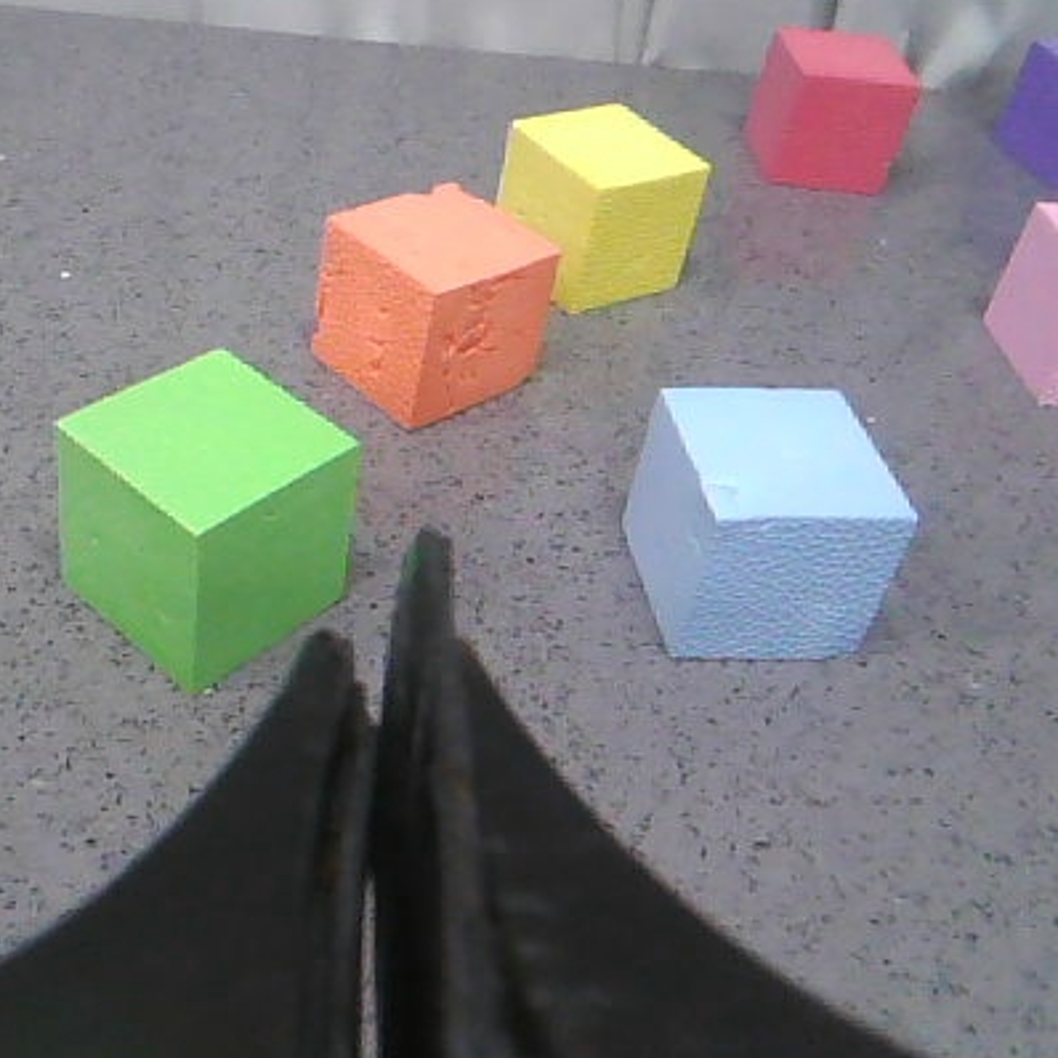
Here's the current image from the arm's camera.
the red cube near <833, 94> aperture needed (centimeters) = 8
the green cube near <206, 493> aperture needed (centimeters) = 9
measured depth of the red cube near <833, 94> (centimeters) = 63
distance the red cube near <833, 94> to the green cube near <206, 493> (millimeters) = 432
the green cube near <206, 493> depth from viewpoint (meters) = 0.34
